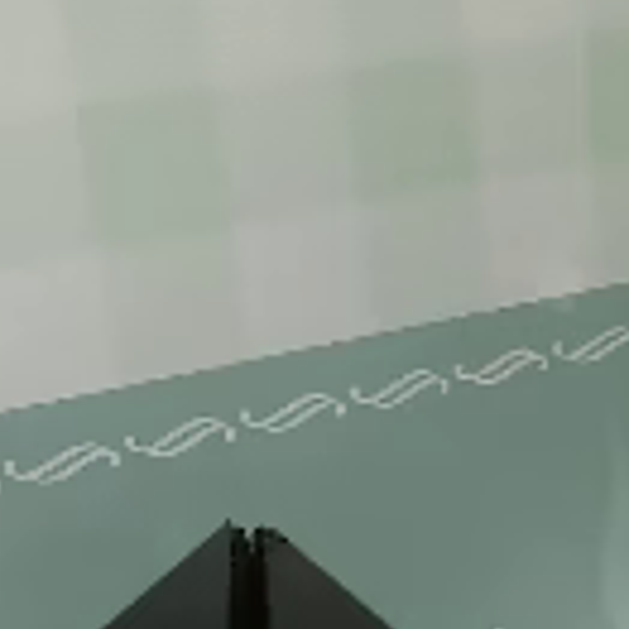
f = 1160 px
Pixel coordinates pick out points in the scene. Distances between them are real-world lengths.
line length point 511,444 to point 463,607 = 0.06 m.
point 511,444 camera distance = 0.37 m.
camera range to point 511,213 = 0.36 m.
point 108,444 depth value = 0.33 m.
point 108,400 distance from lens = 0.33 m.
